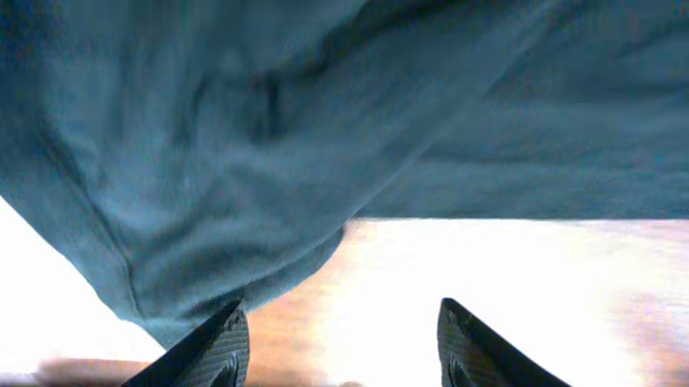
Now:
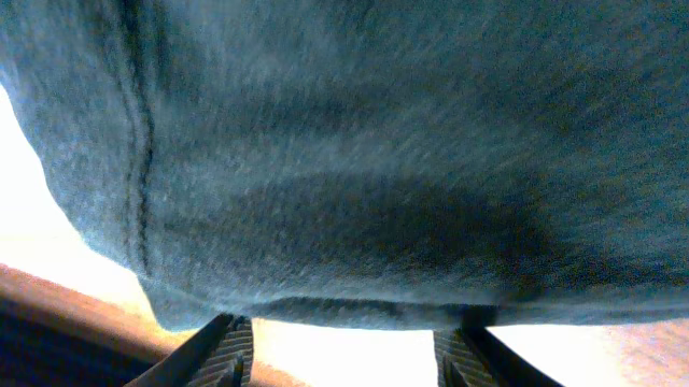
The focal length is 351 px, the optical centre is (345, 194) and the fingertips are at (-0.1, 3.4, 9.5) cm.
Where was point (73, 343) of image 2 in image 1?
out of view
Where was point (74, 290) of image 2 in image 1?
[125, 360]
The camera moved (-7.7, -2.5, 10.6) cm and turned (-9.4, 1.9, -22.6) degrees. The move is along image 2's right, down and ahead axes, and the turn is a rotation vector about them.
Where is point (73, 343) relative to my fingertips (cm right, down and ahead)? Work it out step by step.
Same point in image 1: out of view, so can't triangulate
Estimated depth ≈ 14.7 cm
Right of the camera ≈ -11.5 cm
Down from the camera ≈ 6.4 cm
Offset = (right, down, depth) - fingertips = (-11.5, 6.4, 14.7) - (-0.1, 3.4, 9.5) = (-11.4, 3.0, 5.2) cm
Between the fingers? no
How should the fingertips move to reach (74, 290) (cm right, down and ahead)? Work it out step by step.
Same point in image 1: (125, 360)
Lens distortion: small
Without the rotation = (125, 360) rotated by (9.4, -1.9, 22.6) degrees = (83, 203)
Disparity in y = 203 - 290 = -87 px
Pixels from centre = 203 - 194 = 9 px
Depth = (focal length · move down - pixels from centre · move ahead) / disparity = (351 · (-2.5) - 9 · 10.6) / (-87) = (-877.5 - 95.4) / (-87) = -972.9 / (-87) = 11.2 cm
Right of the camera ≈ -8.8 cm
Down from the camera ≈ 3.1 cm
Offset = (right, down, depth) - fingertips = (-8.8, 3.1, 11.2) - (-0.1, 3.4, 9.5) = (-8.7, -0.3, 1.7) cm
Between the fingers? no
